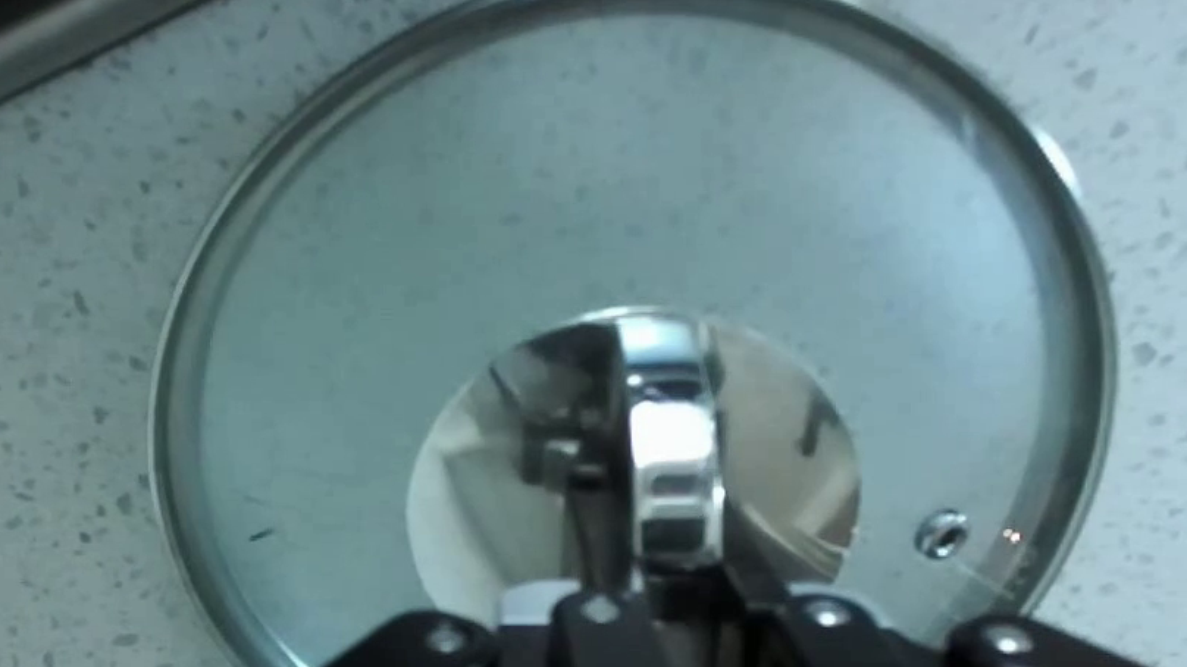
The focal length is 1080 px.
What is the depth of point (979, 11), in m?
0.18
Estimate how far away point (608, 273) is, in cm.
20.0
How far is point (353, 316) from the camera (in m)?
0.20
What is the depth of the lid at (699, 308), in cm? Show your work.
Real span ~ 17.6 cm
Edges: (162, 348), (1102, 278)
Span in pixels = sqrt((1102 - 162)**2 + (348 - 278)**2) = 943 px
Distance from the camera = focal length * real span / span in pixels = 1080 * 17.6 / 943 = 20.2 cm
